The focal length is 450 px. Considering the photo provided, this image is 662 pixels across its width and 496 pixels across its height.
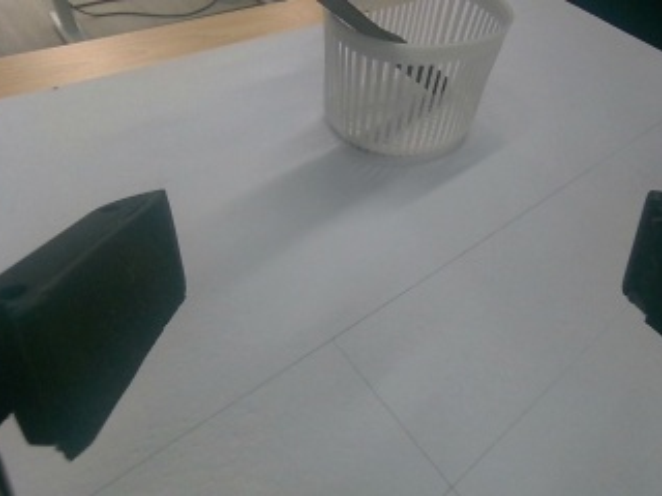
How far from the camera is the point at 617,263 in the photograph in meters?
0.290

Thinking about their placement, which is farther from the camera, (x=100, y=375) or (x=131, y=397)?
(x=131, y=397)

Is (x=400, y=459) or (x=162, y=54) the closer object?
(x=400, y=459)

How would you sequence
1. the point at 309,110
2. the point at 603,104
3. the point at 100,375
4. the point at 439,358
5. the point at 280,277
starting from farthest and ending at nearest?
the point at 603,104, the point at 309,110, the point at 280,277, the point at 439,358, the point at 100,375

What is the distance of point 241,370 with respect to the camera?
231 millimetres

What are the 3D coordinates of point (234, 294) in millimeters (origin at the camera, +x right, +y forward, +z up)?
(-53, 260, -26)

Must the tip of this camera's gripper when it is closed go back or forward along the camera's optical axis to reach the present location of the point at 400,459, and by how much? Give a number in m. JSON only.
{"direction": "forward", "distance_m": 0.100}

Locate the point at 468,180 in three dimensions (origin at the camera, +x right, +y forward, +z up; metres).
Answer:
(0.105, 0.332, 0.051)

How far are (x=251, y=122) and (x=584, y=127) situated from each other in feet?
0.966

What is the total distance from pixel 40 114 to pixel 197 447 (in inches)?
10.91

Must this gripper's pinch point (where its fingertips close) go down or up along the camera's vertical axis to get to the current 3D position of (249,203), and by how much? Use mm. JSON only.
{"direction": "up", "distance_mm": 25}

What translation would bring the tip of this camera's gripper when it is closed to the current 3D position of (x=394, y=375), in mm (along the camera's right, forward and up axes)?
(18, 127, -71)

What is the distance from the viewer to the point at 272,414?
218 mm

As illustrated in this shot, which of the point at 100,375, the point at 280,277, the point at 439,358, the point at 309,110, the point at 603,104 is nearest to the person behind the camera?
the point at 100,375

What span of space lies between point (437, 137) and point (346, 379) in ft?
0.631

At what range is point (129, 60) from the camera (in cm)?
43.3

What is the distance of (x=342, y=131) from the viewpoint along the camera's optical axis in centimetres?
34.2

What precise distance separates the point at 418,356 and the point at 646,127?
34.2cm

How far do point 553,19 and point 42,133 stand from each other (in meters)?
0.550

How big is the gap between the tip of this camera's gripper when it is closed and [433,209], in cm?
21.4

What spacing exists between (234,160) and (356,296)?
0.463 feet

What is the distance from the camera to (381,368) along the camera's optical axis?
0.772ft

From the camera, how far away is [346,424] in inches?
8.52

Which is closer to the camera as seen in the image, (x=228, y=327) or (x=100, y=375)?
(x=100, y=375)

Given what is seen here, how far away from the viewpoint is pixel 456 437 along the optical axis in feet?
0.703

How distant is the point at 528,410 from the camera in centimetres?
22.4

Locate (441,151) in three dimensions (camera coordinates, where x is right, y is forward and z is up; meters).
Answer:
(0.087, 0.345, 0.075)
